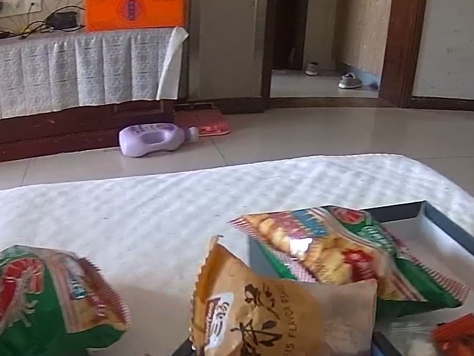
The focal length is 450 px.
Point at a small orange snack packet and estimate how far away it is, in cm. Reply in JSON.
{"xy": [282, 345], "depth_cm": 12.0}
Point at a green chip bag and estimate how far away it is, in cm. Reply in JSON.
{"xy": [25, 308], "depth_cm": 22.4}
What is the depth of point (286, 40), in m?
3.582
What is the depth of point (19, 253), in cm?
24.6
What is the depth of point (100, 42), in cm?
153.8
